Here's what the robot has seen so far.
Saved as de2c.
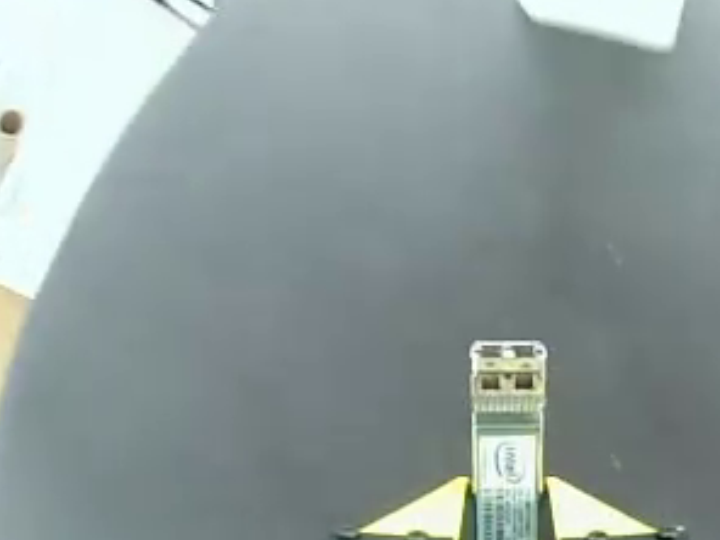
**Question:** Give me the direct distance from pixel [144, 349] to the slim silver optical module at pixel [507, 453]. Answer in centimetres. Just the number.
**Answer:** 19.1

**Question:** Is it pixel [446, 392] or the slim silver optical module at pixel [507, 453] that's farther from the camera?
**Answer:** pixel [446, 392]

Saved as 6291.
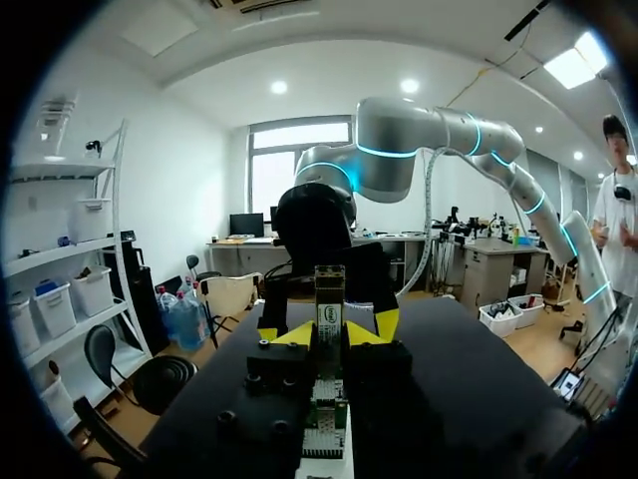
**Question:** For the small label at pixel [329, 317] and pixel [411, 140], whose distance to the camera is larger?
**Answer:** pixel [411, 140]

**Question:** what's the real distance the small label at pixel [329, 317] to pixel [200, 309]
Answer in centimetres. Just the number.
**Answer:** 182.9

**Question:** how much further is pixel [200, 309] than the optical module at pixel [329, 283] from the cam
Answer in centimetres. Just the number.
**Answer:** 137.5

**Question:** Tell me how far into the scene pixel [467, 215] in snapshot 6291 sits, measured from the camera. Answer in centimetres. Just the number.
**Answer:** 269.6

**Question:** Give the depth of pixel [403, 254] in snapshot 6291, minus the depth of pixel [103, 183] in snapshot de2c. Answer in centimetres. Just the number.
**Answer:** 237.5

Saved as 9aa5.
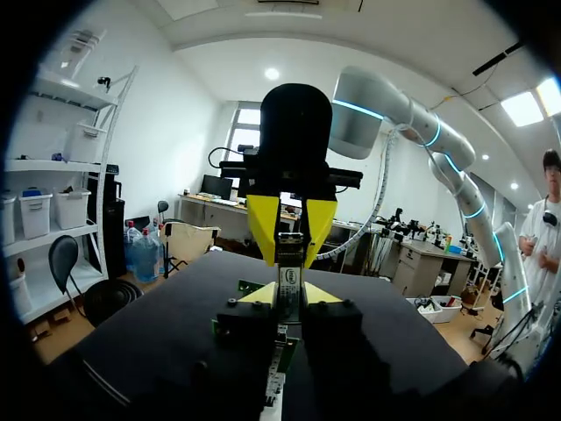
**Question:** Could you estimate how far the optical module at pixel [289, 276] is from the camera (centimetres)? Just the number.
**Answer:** 9.5

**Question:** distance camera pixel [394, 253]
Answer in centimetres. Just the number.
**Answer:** 200.3

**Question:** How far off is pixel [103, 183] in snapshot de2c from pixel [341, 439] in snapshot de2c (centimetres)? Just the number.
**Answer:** 22.4

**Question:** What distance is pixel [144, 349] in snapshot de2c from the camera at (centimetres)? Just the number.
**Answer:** 23.2

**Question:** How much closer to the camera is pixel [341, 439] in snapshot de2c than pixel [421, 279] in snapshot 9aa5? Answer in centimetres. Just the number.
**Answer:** 129.6

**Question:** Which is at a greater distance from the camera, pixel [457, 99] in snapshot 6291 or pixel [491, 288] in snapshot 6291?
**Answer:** pixel [457, 99] in snapshot 6291

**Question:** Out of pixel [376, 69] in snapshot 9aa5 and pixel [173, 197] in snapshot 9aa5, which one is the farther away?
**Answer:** pixel [173, 197] in snapshot 9aa5

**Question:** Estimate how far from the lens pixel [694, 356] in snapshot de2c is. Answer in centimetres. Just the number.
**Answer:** 14.9

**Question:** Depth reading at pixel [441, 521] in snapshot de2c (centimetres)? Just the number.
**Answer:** 9.0

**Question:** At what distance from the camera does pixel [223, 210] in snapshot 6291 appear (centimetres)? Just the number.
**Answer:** 299.6

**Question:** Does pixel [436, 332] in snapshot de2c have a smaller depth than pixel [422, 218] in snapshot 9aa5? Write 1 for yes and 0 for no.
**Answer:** 1

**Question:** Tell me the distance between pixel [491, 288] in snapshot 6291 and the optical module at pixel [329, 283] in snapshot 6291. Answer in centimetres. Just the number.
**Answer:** 208.7

